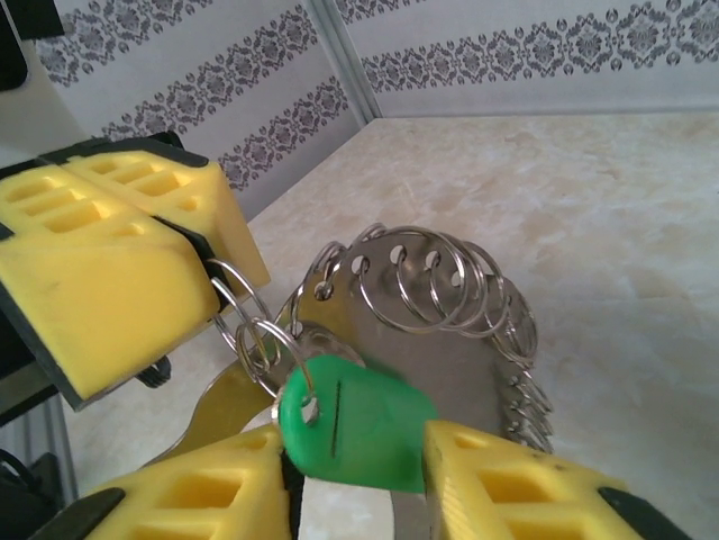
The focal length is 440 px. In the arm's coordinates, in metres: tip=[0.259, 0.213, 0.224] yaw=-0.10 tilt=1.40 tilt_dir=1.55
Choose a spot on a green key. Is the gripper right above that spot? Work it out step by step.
Green key: pixel (363, 438)
Going straight down, the gripper lands at: (362, 441)
Error right in the image ≈ 0.003 m
Error up in the image ≈ -0.004 m
Image right, in the arm's axes = (cos(yaw), sin(yaw)) = (cos(-0.10), sin(-0.10)) = (0.995, -0.100)
Image up, in the arm's axes = (-sin(yaw), cos(yaw)) = (0.100, 0.995)
Move = error right · image right + error up · image up = 0.003 · (0.995, -0.100) + (-0.004) · (0.100, 0.995) = (0.003, -0.004) m
Target = tip + move = (0.259, 0.213) + (0.003, -0.004) = (0.262, 0.209) m
Length of the move = √(0.003² + (-0.004)²) = 0.005 m
Lined up (within 0.02 m)? 0.005 < 0.02, so yes
